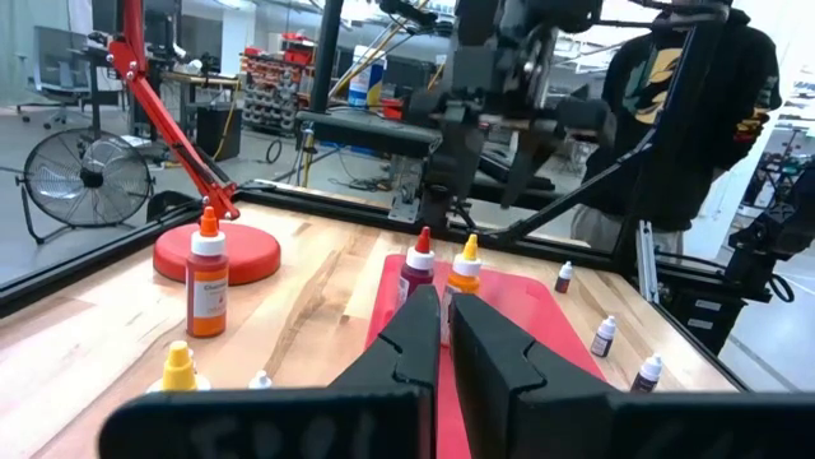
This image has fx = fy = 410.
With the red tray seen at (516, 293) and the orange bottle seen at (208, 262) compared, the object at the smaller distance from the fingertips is the orange bottle.
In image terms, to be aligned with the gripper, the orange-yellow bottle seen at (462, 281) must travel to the left.
